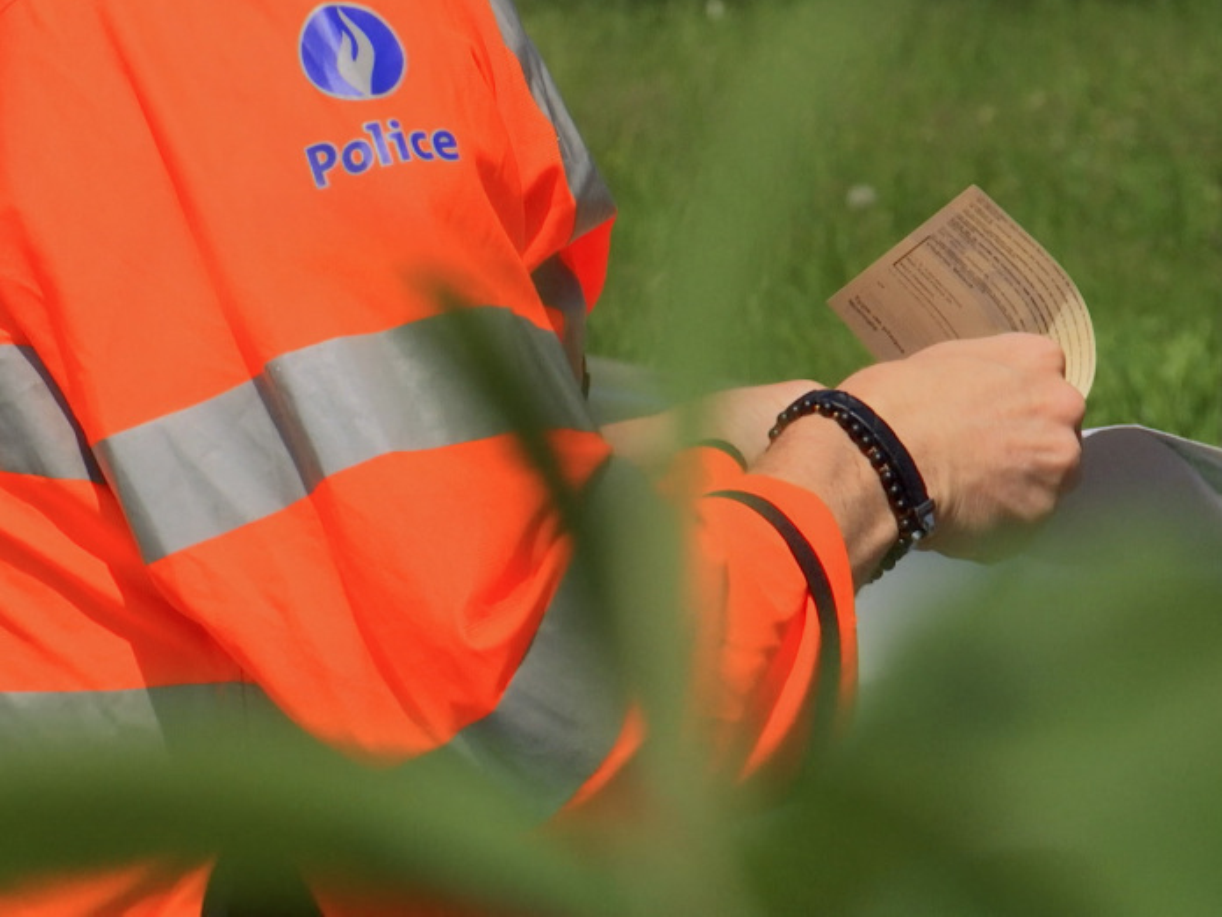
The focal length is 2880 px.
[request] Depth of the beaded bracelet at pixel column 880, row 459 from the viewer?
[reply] ~1192 millimeters.
